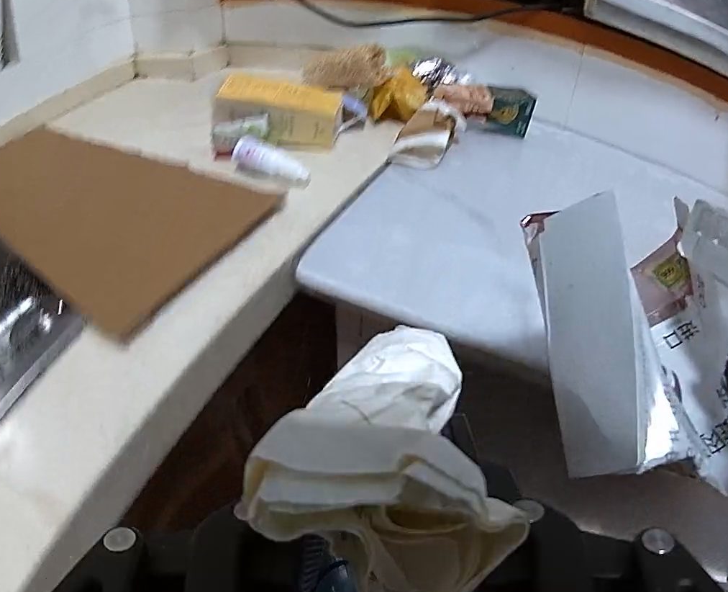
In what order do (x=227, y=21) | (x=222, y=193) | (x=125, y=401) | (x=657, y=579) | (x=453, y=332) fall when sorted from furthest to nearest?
(x=227, y=21) > (x=222, y=193) > (x=453, y=332) > (x=125, y=401) > (x=657, y=579)

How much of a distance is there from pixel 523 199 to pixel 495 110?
13.7cm

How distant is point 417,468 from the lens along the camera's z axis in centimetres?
6.4

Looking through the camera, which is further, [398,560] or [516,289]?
[516,289]

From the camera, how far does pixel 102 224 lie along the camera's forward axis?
0.973ft

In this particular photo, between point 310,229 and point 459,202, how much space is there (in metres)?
0.122

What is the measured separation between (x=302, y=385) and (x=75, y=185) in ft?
0.967

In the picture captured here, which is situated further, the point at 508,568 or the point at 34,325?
the point at 34,325

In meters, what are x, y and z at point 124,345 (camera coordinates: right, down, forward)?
(-0.135, 0.026, 0.222)

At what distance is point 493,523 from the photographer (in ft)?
0.205

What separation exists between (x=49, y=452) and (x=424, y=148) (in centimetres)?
35.9

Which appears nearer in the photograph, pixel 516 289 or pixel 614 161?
pixel 516 289

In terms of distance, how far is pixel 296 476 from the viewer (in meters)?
0.065

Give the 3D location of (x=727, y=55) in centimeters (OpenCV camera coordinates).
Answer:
(38.6, -27.0, 30.4)

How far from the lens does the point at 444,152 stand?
1.272 feet

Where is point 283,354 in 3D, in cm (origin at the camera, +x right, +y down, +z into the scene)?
(-6.5, 4.6, 34.8)

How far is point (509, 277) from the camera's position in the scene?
0.915 feet

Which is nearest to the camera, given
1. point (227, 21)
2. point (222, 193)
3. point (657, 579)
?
point (657, 579)

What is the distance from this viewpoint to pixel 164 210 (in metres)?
0.307

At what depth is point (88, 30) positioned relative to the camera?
1.697 feet

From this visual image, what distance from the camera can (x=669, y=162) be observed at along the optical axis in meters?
0.438

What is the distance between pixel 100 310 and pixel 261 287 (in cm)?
10.1

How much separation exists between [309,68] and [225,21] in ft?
1.075
